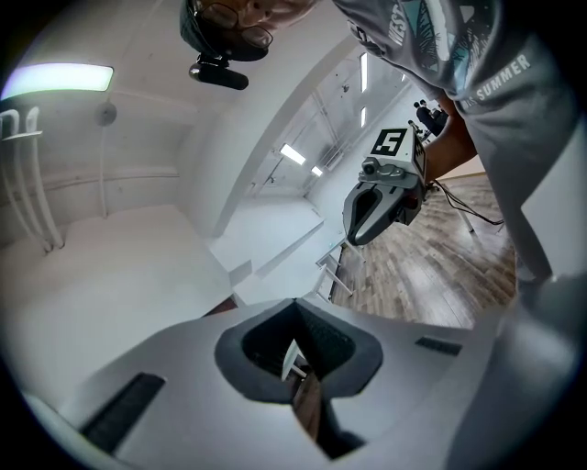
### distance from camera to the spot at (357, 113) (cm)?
386.5 cm.

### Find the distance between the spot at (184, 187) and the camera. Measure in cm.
154.1 cm.

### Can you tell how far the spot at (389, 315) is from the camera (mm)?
1176 mm.

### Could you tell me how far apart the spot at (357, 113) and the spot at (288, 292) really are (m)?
6.120 m.

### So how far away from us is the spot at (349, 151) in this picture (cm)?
474.3 cm.

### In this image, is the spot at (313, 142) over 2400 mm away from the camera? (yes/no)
Yes.

